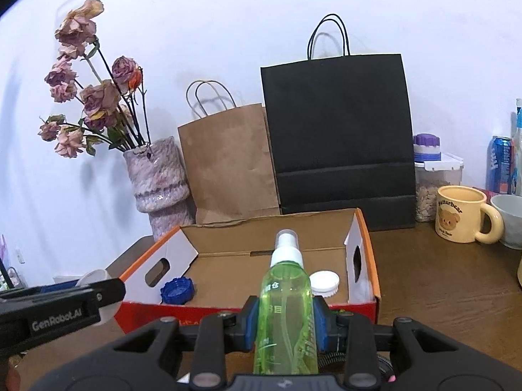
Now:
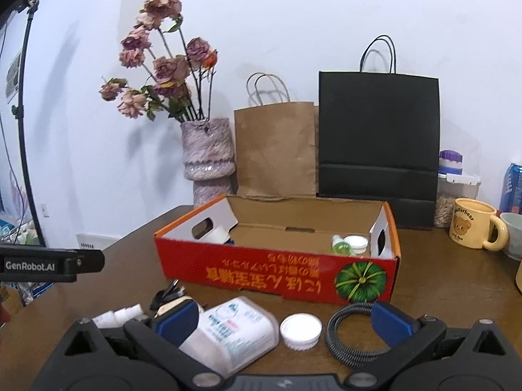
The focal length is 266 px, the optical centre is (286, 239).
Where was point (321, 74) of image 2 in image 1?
[263, 69]
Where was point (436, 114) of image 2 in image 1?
[404, 95]
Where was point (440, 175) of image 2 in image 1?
[416, 164]
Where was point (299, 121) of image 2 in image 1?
[247, 127]
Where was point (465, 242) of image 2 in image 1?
[454, 238]
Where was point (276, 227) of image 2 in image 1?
[240, 253]
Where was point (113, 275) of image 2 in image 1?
[79, 338]
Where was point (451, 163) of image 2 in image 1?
[428, 148]
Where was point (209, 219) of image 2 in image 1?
[164, 259]
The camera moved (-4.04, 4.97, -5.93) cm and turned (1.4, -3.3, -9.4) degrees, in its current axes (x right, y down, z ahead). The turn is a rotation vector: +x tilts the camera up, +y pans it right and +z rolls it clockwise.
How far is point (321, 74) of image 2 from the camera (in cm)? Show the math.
In image 1: (263, 69)
Lens distortion: too large to triangulate
Estimated depth ≈ 46.7 cm
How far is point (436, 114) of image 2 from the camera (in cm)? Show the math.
In image 1: (404, 95)
Lens distortion: too large to triangulate
Estimated depth ≈ 42.7 cm
